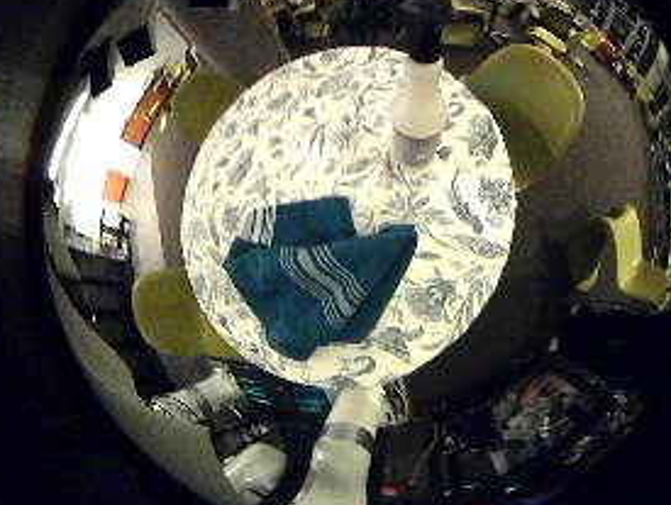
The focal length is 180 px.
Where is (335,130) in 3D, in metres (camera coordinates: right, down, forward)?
(-0.011, -0.267, 0.353)

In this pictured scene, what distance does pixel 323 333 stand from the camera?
254mm

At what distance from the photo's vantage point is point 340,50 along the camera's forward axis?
0.36 meters

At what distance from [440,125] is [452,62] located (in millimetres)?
1718

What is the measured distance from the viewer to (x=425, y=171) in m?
0.29

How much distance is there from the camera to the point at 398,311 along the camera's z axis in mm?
307

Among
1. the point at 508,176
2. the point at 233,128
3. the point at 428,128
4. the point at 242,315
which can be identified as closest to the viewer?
the point at 428,128

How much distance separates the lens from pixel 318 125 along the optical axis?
36.8 centimetres

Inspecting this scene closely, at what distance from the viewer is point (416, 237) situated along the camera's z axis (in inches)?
8.04

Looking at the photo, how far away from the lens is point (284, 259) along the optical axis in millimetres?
262

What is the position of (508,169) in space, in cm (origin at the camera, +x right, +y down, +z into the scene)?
(33.6, -14.9, 23.0)

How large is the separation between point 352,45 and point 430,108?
6.126 ft

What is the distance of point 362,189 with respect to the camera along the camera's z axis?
0.33 meters

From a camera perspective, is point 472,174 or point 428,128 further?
point 472,174

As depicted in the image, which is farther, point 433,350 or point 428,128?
point 433,350

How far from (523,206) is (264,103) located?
1458mm

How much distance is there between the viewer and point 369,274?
213 millimetres

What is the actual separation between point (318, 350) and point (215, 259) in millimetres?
332

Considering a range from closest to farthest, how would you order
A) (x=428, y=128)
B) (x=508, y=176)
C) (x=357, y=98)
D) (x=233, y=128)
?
(x=428, y=128)
(x=508, y=176)
(x=357, y=98)
(x=233, y=128)

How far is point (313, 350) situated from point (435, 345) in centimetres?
21.5

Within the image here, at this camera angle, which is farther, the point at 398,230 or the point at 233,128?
the point at 233,128

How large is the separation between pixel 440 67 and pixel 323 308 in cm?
32.1

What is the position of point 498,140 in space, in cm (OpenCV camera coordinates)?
(33.2, -22.1, 23.1)
